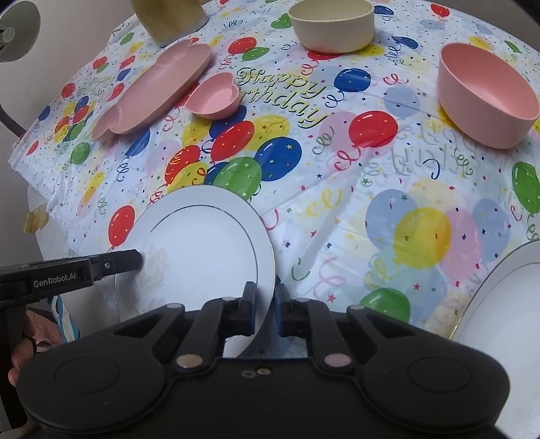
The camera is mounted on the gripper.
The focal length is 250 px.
Find the distance between the spot at pixel column 349, row 82 and the camera.
A. 2.9 centimeters B. 5.7 centimeters C. 11.1 centimeters D. 21.7 centimeters
Answer: D. 21.7 centimeters
How far is the spot at pixel column 81, row 320 from where the picture was taken?
A. 41.5 centimeters B. 22.2 centimeters C. 77.8 centimeters
Answer: B. 22.2 centimeters
Need depth of the spot at pixel column 364, row 232 from the camera.
A. 34.6 centimeters B. 72.1 centimeters C. 16.6 centimeters
Answer: C. 16.6 centimeters
What's the depth to the spot at pixel column 96, row 105?
A. 71.7 centimeters B. 22.9 centimeters C. 40.5 centimeters
Answer: C. 40.5 centimeters
Say how far the spot at pixel column 96, row 105 is from the spot at pixel column 349, row 82.
A. 50.6 centimeters B. 106.7 centimeters
Answer: A. 50.6 centimeters
Give me the direct distance from the spot at pixel column 87, row 186 to the spot at pixel column 364, row 232.
A. 37.3 centimeters B. 76.3 centimeters
Answer: A. 37.3 centimeters
which one is more distant the spot at pixel column 463, row 278 or the spot at pixel column 87, row 186
A. the spot at pixel column 463, row 278 B. the spot at pixel column 87, row 186
Answer: B. the spot at pixel column 87, row 186
